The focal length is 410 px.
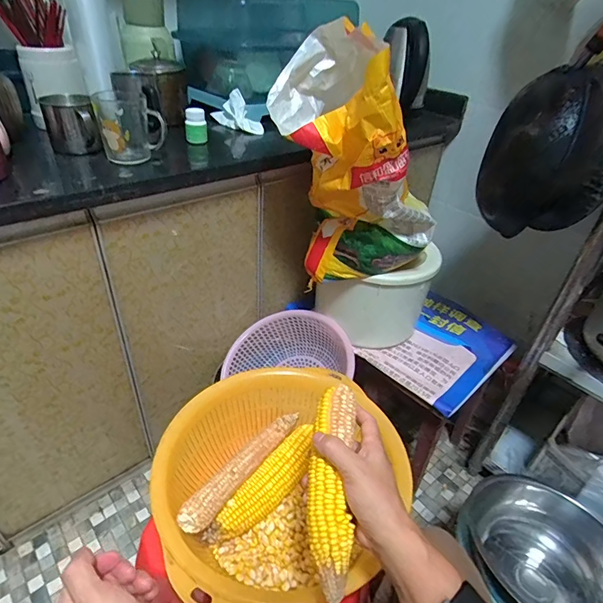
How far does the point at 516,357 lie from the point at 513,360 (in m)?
0.04

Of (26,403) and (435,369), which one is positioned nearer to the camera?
(26,403)

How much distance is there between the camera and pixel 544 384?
1274mm

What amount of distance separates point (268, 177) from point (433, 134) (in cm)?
61.3

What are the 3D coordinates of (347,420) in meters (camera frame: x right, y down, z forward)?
(0.047, 0.122, 0.424)

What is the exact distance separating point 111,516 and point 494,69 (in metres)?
1.46

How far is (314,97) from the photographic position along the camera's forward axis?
765mm

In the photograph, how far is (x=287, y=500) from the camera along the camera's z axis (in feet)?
1.82

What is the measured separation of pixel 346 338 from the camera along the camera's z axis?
960mm

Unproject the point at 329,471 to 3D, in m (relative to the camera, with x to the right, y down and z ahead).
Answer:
(0.026, 0.158, 0.386)

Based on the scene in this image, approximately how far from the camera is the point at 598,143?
1.967ft

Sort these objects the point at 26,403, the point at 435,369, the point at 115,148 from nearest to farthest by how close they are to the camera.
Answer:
the point at 115,148
the point at 26,403
the point at 435,369

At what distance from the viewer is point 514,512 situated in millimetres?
828

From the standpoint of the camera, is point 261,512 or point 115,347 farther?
point 115,347

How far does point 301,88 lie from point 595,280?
0.73m

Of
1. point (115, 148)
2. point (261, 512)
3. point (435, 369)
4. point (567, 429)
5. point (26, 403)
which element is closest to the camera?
point (261, 512)

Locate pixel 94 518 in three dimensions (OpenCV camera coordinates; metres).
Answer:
(-0.504, 0.528, 1.007)

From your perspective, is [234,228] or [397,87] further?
[397,87]

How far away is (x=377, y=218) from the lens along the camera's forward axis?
789 mm

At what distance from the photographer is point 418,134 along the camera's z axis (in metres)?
1.23

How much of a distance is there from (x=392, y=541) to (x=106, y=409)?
76.2 cm

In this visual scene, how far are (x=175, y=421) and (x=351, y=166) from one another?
468mm

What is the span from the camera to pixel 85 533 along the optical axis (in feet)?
3.21
